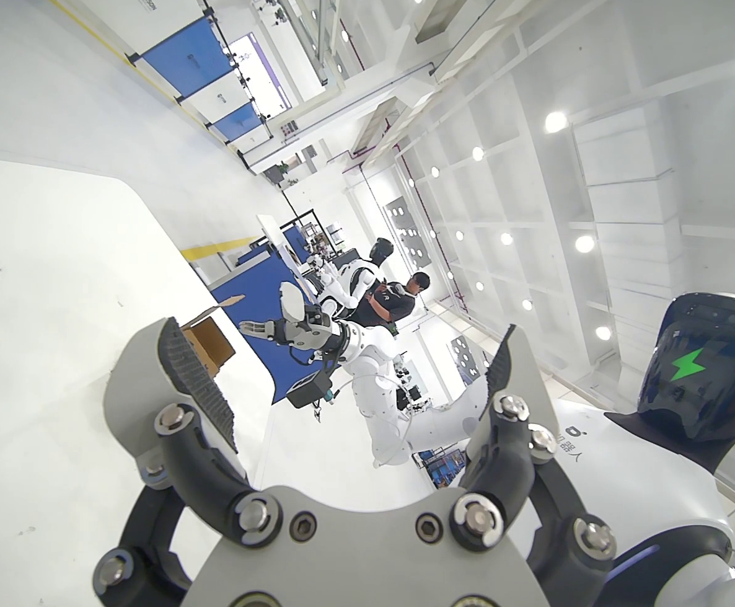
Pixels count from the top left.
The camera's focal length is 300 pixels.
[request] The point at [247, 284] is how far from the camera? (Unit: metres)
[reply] 1.25 m
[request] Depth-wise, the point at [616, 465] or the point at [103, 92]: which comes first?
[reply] the point at [616, 465]
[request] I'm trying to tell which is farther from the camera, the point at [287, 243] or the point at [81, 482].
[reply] the point at [287, 243]
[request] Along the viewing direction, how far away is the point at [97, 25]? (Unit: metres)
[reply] 2.68 m
